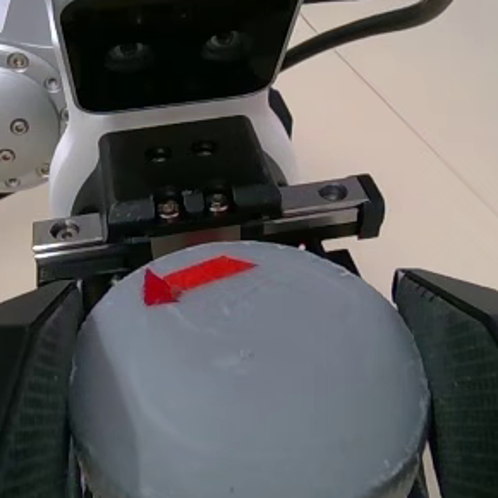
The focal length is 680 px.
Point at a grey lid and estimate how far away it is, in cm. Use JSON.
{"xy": [244, 392], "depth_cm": 8.6}
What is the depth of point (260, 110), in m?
0.159
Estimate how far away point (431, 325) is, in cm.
9.3
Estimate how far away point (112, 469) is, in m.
0.082
